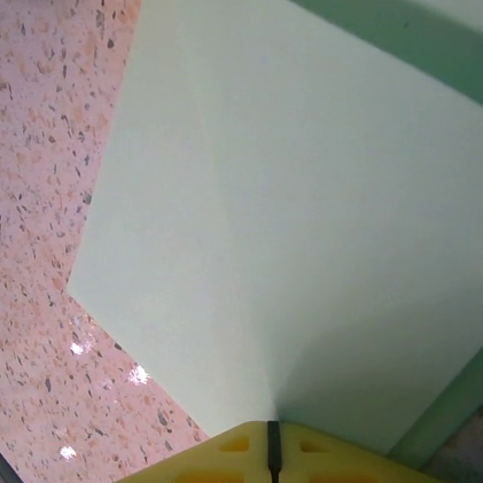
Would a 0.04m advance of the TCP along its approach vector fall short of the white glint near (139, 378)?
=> No
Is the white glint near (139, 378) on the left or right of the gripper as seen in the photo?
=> Left
